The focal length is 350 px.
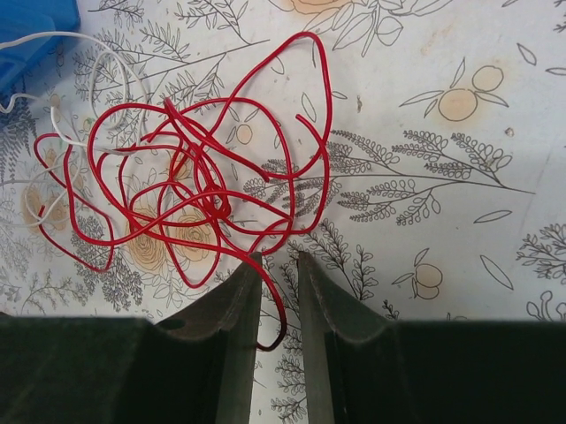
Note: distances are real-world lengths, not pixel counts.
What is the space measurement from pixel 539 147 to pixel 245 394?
0.373 feet

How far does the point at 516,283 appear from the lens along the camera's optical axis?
4.40 inches

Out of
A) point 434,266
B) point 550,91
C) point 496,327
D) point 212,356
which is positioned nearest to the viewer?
point 496,327

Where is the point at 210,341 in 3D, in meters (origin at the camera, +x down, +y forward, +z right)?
(0.020, 0.054, -0.011)

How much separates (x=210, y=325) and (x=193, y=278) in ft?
0.410

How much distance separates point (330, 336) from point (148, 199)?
0.169 m

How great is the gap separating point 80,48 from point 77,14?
0.019 m

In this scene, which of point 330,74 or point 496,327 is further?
point 330,74

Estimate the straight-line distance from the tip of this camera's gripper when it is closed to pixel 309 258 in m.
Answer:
0.018

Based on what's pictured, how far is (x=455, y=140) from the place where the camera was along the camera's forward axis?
0.379 ft

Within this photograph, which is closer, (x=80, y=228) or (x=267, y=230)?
(x=267, y=230)

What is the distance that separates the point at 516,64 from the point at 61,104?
0.267 metres

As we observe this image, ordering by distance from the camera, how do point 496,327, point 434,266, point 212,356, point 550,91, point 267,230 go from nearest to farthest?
1. point 496,327
2. point 212,356
3. point 550,91
4. point 434,266
5. point 267,230

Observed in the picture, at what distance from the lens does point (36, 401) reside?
0.030 metres

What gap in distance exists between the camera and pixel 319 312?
0.084m

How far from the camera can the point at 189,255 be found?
0.192m

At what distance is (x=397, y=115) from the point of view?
0.124 metres

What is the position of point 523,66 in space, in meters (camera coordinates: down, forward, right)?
(-0.045, 0.103, 0.072)

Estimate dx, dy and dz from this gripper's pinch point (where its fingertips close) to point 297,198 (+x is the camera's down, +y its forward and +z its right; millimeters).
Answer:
(-27, 2, 8)

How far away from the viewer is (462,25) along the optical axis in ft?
0.361

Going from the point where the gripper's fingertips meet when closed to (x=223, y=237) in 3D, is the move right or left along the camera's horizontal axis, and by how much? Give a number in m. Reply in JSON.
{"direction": "left", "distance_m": 0.028}

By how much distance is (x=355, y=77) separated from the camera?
13.0 centimetres

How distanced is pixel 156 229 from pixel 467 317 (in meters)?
0.163

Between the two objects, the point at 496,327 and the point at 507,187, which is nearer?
the point at 496,327

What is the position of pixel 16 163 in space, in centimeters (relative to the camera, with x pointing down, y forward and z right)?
(-4.4, 29.1, -22.7)

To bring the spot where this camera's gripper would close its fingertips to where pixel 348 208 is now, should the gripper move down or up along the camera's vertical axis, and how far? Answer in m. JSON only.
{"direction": "up", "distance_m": 0.022}

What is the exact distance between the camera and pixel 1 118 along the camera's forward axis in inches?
11.56
